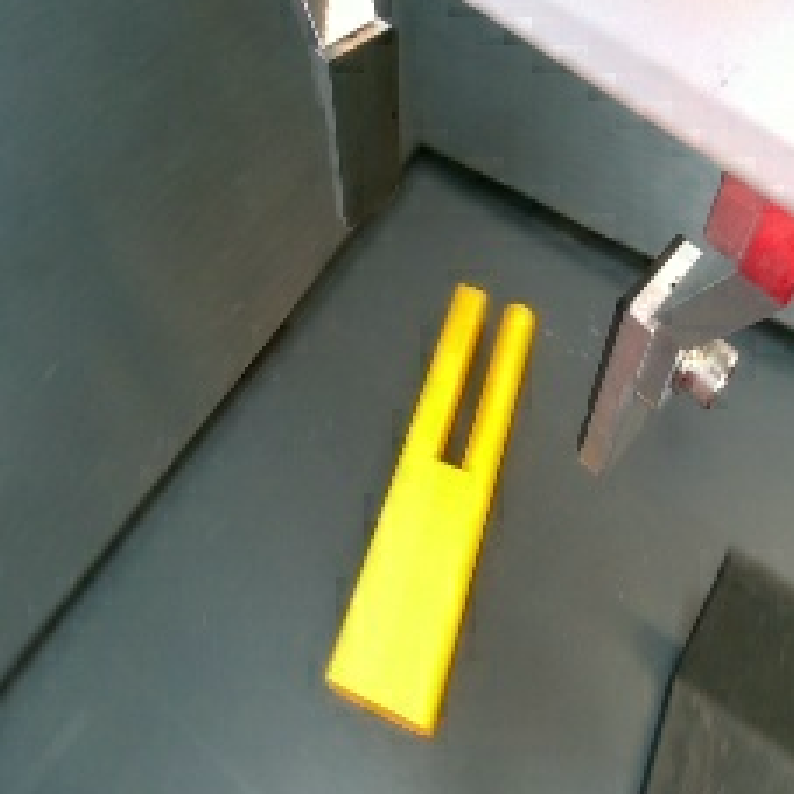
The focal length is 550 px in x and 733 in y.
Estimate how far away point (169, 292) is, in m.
0.234
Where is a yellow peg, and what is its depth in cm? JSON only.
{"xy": [393, 652], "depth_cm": 19.3}
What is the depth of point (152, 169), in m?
0.231
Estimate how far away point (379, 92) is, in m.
0.160
